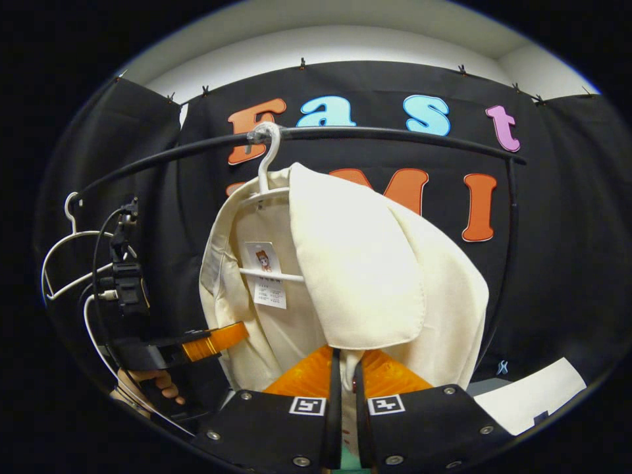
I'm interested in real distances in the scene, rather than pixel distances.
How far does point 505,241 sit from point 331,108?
3.500ft

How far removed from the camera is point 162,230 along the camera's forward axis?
819 millimetres

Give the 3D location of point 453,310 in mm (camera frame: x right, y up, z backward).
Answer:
(101, -63, -124)

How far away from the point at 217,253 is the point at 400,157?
2.496ft

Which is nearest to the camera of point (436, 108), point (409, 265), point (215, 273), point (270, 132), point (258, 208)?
point (409, 265)

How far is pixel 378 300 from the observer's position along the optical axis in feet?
0.38

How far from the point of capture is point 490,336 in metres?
0.32

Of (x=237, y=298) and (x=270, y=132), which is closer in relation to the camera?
(x=270, y=132)

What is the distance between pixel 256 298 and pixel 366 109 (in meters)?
0.89

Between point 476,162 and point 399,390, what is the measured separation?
38.62 inches

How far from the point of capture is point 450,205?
2.383 feet

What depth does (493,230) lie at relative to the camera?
700 mm

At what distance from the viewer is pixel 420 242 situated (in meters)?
0.14

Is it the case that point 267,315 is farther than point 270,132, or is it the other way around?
point 267,315

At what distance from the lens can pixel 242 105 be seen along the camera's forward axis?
0.83 metres

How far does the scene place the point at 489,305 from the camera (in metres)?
0.76

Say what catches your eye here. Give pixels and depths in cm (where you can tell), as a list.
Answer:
- garment [352, 277]: 12.4 cm
- hanger [267, 158]

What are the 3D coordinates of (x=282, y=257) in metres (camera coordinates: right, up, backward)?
(-0.038, -0.026, -0.231)
